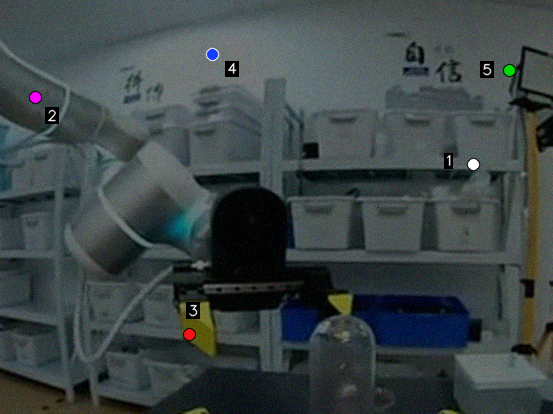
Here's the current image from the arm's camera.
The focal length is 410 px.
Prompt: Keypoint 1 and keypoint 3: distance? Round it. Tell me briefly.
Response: Somewhere around 1.7 meters.

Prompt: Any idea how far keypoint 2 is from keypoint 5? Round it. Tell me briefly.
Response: The distance is about 2.5 meters.

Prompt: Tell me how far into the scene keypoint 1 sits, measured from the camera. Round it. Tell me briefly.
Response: Roughly 1.6 meters.

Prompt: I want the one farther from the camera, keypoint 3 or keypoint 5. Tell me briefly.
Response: I think keypoint 5.

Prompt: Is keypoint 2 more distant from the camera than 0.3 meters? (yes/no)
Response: Yes.

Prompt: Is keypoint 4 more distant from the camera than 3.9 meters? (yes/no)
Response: No.

